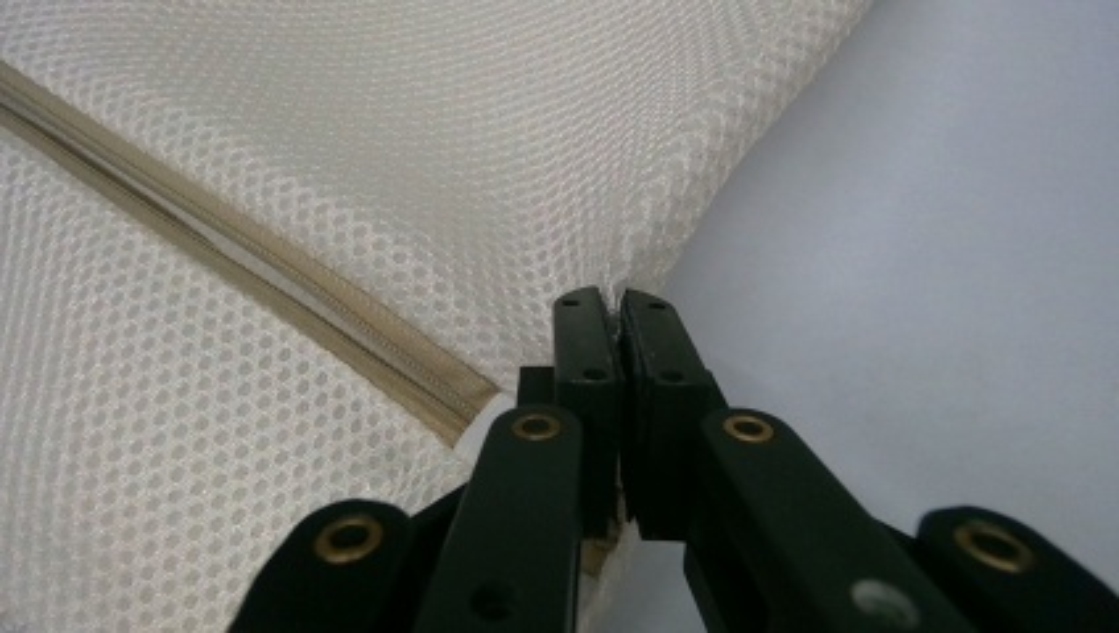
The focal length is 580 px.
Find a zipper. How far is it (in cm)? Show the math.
Position in the image: (265, 299)
Opposite edges: (216, 272), (251, 223)
Apparent span = √((251 − 216)² + (272 − 223)²) = 60 px
Real span ≈ 1.2 cm
Distance from the camera = focal length × real span / apparent span = 580 × 1.2 / 60 = 11.6 cm
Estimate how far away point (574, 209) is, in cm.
12.5
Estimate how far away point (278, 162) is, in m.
0.123
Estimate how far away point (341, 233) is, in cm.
11.1
